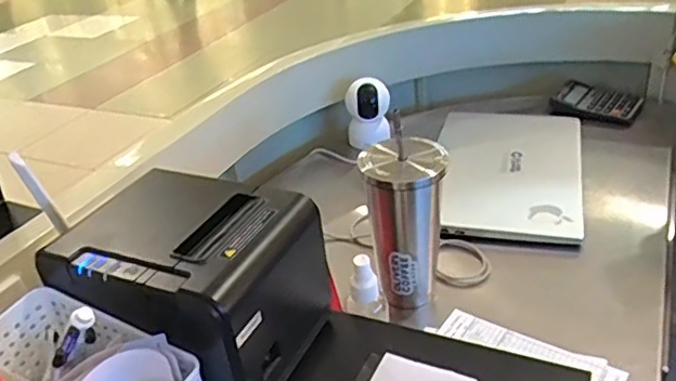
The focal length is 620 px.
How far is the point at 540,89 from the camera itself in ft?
3.83

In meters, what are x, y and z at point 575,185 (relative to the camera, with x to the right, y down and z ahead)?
(0.329, -0.007, 0.856)

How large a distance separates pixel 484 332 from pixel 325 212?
1.390ft

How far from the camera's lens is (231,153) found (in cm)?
98.8

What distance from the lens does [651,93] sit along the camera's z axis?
3.745 feet

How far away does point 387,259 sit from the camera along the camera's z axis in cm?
69.8

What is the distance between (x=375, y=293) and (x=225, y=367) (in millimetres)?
178

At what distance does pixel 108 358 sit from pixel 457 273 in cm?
51.0

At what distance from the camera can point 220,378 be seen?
448 mm

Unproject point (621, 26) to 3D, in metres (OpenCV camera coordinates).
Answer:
(0.482, -0.279, 1.052)

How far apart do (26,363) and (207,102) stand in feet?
1.95

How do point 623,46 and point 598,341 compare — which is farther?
point 623,46

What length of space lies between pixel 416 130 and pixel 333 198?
19.8cm

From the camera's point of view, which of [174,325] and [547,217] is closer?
[174,325]

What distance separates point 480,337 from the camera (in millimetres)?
687

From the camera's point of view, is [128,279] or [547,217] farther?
[547,217]

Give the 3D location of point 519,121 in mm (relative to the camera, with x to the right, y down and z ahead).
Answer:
(295, -112, 1005)

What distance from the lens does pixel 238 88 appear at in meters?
1.02

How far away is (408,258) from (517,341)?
14.9cm

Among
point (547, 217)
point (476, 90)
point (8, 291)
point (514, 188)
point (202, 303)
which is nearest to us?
point (202, 303)

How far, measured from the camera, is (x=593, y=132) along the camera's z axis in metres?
1.04

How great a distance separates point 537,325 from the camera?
0.78 metres

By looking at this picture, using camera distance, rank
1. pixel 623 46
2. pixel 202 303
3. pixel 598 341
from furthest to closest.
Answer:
pixel 623 46 > pixel 598 341 > pixel 202 303
